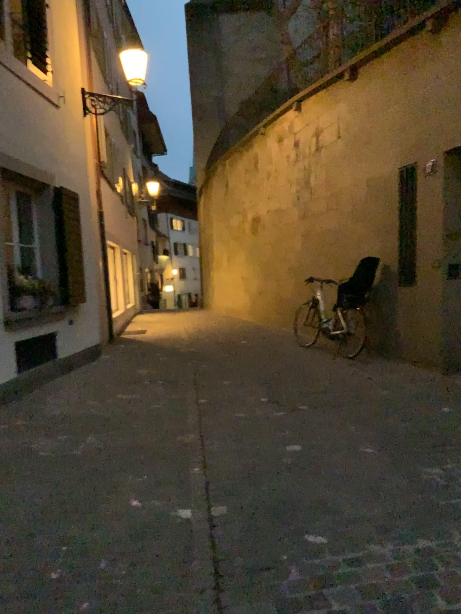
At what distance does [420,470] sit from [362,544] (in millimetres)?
908

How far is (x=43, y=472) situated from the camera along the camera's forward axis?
3.30 m

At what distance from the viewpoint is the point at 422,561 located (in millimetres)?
2191

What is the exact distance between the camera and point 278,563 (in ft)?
7.40

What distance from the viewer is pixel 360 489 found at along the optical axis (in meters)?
2.89

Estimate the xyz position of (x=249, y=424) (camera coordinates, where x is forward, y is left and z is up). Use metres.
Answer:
(4.26, -0.17, -1.04)

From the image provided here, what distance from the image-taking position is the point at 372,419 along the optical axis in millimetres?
4113

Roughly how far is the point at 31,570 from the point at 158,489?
0.95 meters

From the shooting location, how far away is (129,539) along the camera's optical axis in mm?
2510

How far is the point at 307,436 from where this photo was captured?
12.6 feet

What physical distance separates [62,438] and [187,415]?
111 cm

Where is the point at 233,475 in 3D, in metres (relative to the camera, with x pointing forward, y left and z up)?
(3.25, -0.02, -1.11)

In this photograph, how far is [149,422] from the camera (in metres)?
4.32

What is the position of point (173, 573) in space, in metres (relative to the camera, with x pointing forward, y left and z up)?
(2.22, 0.25, -1.19)

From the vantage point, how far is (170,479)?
321 centimetres
